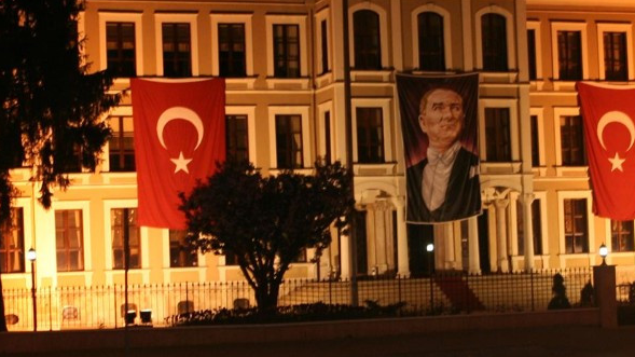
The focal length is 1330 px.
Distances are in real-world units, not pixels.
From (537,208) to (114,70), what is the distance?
64.4 ft

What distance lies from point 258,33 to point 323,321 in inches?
783

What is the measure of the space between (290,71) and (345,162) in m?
5.15

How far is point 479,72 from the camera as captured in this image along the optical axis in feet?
154

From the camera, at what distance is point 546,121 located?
174ft

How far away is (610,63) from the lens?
53422mm

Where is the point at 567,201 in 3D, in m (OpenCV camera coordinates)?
(10.08, 0.91, 53.13)

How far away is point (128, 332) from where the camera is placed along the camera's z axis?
28.3m

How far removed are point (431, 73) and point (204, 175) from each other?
347 inches

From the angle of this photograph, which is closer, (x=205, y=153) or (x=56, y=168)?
(x=56, y=168)

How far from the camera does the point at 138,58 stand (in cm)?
4904

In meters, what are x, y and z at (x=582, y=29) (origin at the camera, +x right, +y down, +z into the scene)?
(10.68, -6.00, 53.18)

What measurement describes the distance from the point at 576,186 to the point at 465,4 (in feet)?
30.5

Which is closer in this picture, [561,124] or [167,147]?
[167,147]

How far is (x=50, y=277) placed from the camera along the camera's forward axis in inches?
1864

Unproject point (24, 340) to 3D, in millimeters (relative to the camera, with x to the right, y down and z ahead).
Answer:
(-6802, 3762, 31241)

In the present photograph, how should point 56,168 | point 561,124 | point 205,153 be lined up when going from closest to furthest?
1. point 56,168
2. point 205,153
3. point 561,124

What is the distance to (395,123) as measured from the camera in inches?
1906

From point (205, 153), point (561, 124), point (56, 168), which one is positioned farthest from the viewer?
point (561, 124)

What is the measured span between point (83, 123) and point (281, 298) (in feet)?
33.6

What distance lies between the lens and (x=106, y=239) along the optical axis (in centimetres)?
4843

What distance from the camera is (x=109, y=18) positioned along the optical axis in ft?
160
